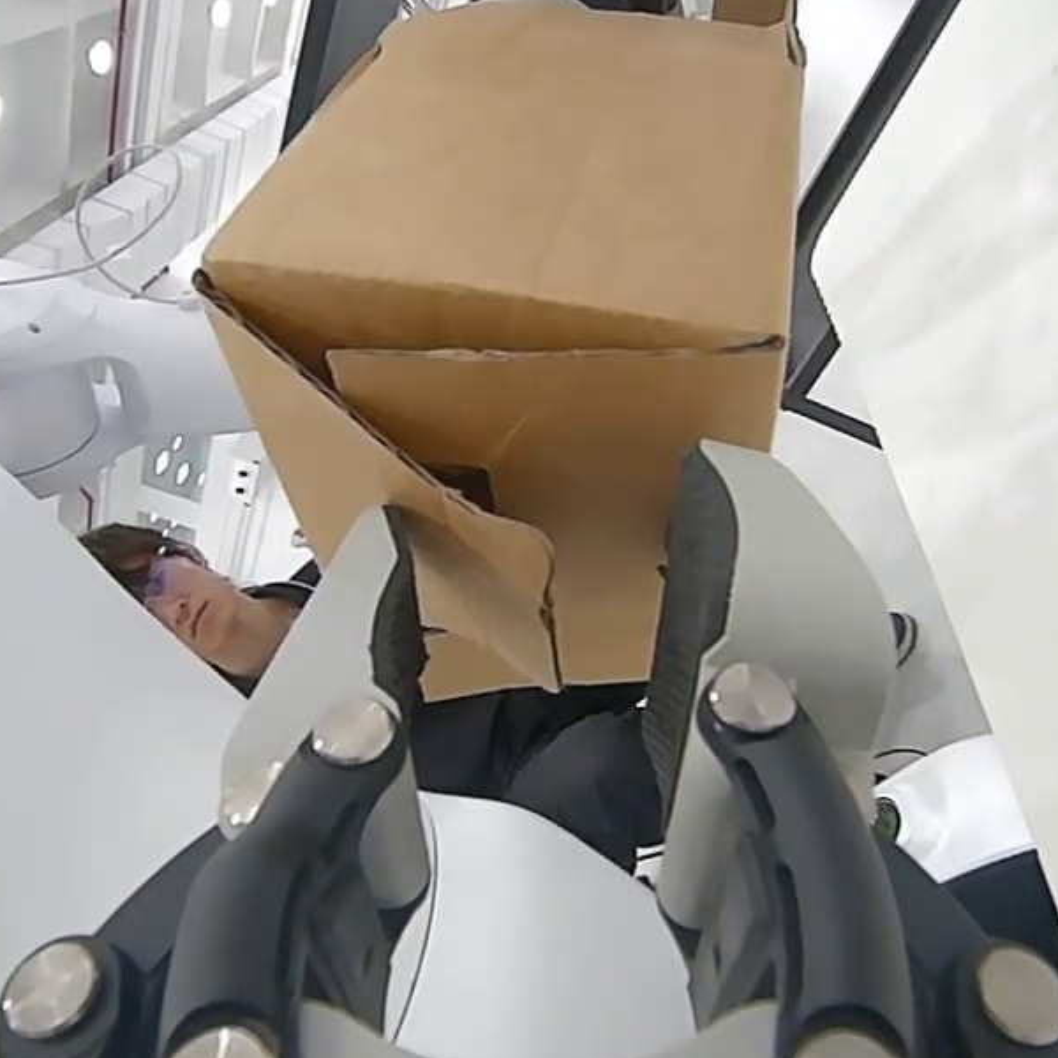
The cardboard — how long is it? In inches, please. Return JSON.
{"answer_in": 5.2}
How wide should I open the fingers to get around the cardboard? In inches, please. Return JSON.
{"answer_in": 3.2}
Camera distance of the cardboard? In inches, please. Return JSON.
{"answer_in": 4.6}
